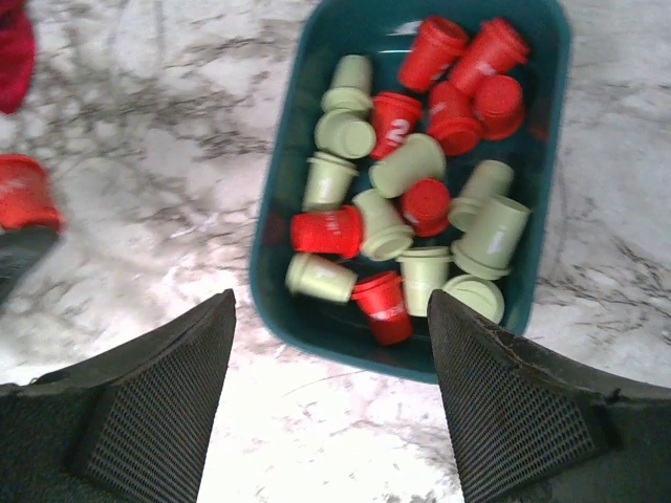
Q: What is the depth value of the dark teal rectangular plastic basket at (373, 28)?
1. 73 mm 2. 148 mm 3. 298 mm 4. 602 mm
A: 3
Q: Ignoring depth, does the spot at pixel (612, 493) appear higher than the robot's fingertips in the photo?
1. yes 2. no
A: 2
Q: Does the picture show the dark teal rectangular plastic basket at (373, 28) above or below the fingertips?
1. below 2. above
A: 2
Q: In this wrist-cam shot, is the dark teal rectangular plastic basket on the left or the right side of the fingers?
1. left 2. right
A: 2
